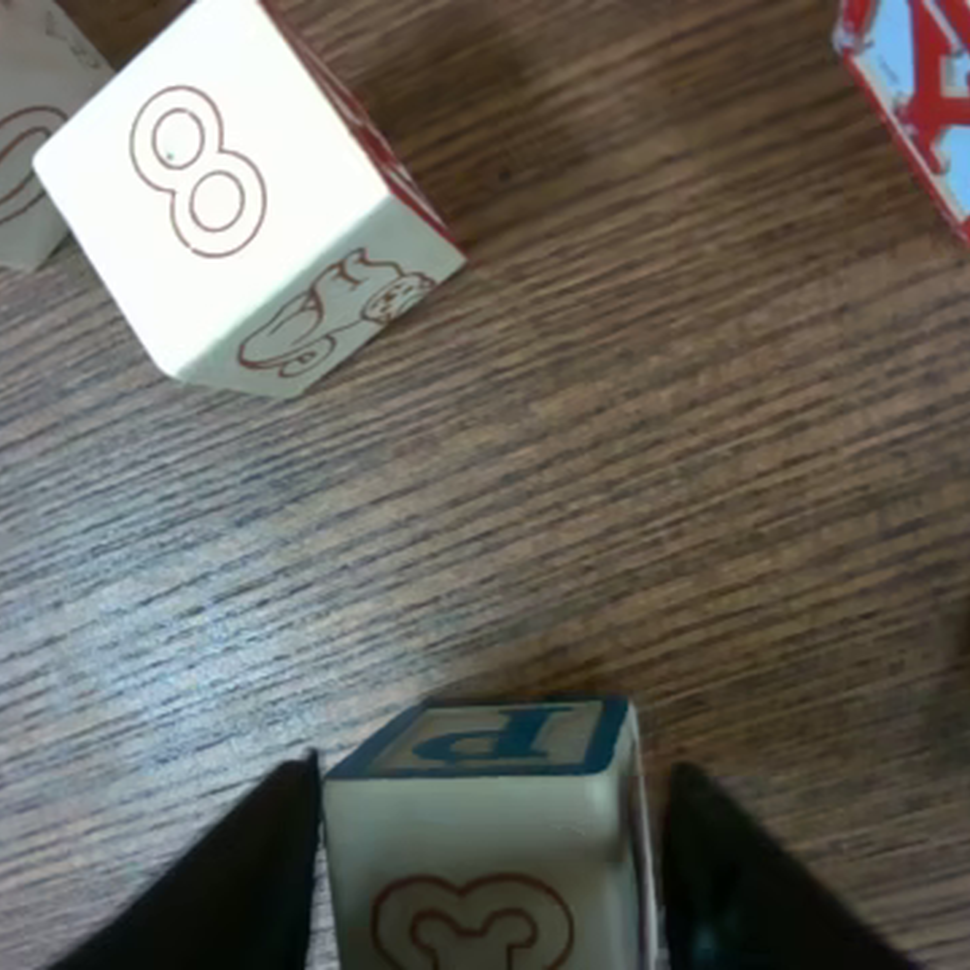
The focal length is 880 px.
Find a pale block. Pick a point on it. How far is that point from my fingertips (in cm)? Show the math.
Where the fingertips would meet: pixel (488, 803), depth ≈ 9.5 cm
Pale block: pixel (262, 233), depth ≈ 8.6 cm
Ahead = object depth - fingertip depth = 8.6 - 9.5 = -0.9 cm
Right of the fingertips ≈ -2.2 cm
Down from the fingertips ≈ -5.9 cm
Straight-line distance = √(ahead² + right² + down²) = √((-0.9)² + (-2.2)² + (-5.9)²) = 6.4 cm
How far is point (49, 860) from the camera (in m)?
0.132
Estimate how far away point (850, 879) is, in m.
0.107
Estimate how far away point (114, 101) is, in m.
0.089
